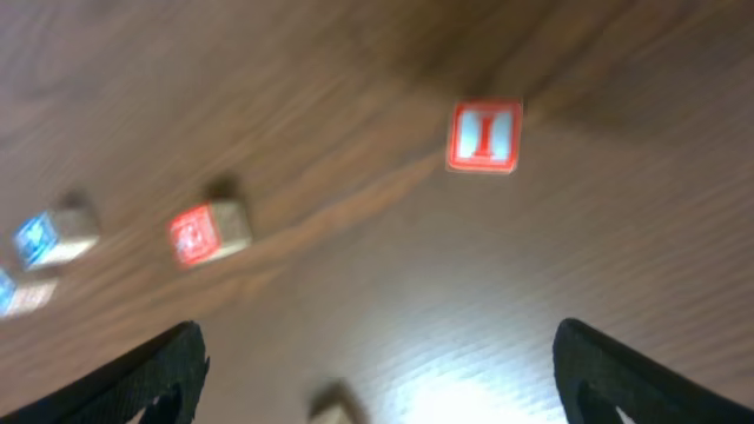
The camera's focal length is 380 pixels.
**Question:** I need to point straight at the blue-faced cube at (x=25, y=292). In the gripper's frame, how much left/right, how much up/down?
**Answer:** To line the gripper up with the blue-faced cube at (x=25, y=292) in its own frame, it should move 28.1 cm to the left and 11.6 cm down.

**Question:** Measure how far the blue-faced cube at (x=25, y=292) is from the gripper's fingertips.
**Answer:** The fingertips are 35.1 cm from the blue-faced cube at (x=25, y=292).

